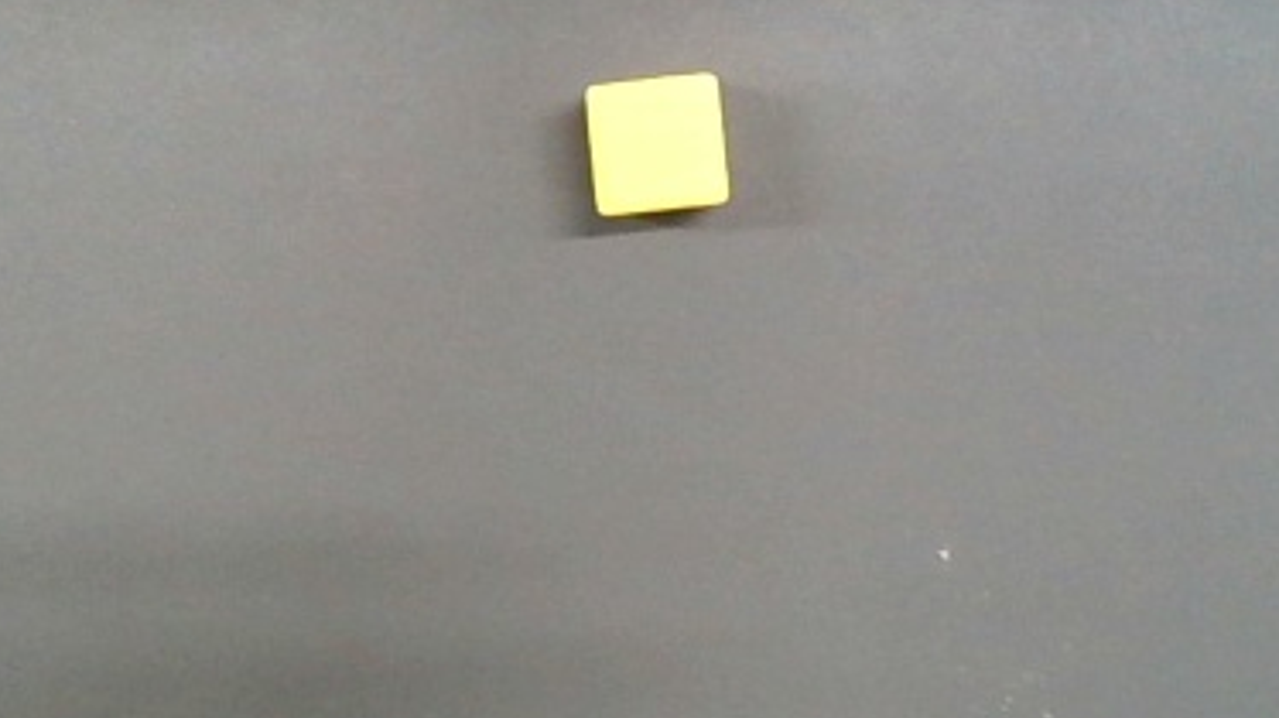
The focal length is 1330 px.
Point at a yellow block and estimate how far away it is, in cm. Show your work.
Location: (651, 128)
Edge pixels: (593, 152), (722, 138)
Apparent span = sqrt((722 - 593)^2 + (152 - 138)^2) = 130 px
Actual span: about 4.9 cm
Depth = focal length * actual span / apparent span = 1330 * 4.9 / 130 = 50.1 cm
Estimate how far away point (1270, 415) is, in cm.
54.9
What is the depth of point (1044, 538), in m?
0.561
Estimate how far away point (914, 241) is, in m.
0.550
